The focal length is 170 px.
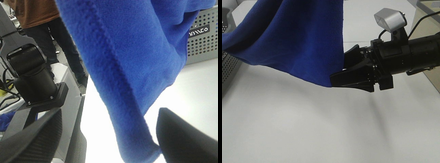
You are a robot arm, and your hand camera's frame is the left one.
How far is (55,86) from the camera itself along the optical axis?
1.571 feet

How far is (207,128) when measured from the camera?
0.319 m

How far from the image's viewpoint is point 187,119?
34.7cm

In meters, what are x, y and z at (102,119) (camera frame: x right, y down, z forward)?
(-0.015, 0.105, 0.413)

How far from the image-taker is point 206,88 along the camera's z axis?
0.397 metres

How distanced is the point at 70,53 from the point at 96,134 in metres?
1.157

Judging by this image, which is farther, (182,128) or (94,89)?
(94,89)

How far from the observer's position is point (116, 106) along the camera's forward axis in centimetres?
8.7

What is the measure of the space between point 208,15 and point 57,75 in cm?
107.4

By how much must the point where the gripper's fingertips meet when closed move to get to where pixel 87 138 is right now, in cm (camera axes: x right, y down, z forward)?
(-4.7, 10.8, 25.8)

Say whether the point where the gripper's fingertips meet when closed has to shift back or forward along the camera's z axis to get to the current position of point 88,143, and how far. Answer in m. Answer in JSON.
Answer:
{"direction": "forward", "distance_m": 0.247}

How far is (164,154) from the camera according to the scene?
0.108m

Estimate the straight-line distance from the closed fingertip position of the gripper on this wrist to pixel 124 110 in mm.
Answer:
36

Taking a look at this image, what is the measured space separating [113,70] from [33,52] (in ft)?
1.212

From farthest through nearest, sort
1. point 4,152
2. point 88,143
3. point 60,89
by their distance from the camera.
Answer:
point 60,89, point 88,143, point 4,152

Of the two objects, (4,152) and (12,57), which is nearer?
(4,152)

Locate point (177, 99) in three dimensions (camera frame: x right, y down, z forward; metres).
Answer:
(0.157, 0.055, 0.396)

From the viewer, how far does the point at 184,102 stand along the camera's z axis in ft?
1.252

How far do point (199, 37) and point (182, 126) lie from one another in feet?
1.354

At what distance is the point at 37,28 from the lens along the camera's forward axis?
1204mm

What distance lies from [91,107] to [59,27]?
3.293ft

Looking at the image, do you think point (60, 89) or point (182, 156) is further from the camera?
point (60, 89)

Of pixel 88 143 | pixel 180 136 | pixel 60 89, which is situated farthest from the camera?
pixel 60 89

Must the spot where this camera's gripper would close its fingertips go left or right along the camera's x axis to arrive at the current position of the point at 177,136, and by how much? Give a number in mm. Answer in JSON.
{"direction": "right", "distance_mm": 36}

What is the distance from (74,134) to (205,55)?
989 mm

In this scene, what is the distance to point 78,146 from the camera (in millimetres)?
1096

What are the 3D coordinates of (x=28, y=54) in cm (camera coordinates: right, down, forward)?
(-18.5, -4.8, 39.2)
